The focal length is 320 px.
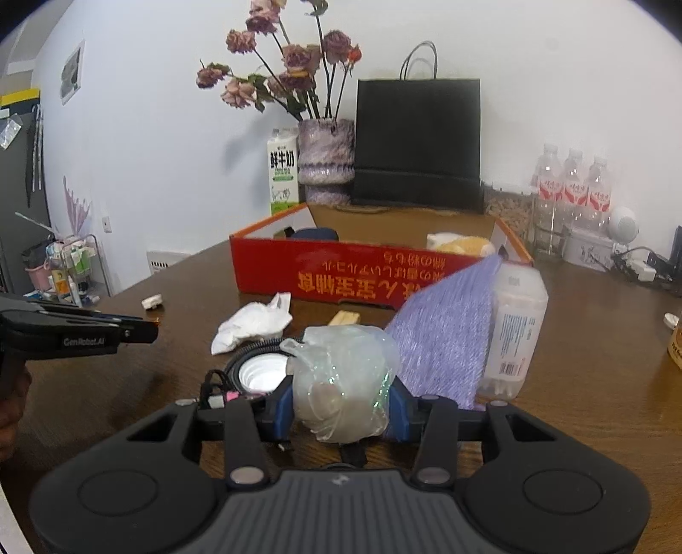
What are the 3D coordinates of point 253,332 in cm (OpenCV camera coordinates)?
(-7.6, 2.1, 26.8)

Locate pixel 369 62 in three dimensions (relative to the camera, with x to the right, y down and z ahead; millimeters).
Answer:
(66, -576, 577)

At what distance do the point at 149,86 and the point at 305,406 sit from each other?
1342 millimetres

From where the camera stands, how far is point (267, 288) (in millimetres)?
362

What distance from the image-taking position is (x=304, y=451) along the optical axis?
175mm

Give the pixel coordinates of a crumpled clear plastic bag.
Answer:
(341,366)

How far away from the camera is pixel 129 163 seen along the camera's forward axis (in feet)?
3.35

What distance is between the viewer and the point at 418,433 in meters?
0.09

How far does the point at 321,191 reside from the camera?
66.0 cm

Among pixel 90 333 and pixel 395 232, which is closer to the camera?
pixel 90 333

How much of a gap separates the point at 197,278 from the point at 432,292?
0.34 m

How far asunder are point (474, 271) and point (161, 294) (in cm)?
38.5

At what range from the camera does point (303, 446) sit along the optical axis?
17.9 cm

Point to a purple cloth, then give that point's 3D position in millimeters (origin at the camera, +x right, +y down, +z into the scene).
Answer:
(448, 333), at (64, 15, 183)

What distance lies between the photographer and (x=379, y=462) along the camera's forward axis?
163 millimetres

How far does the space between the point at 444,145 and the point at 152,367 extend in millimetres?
579

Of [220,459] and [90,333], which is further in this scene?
[220,459]

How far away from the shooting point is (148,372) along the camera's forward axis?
240 millimetres

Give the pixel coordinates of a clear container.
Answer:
(516, 323)

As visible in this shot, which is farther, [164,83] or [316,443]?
[164,83]
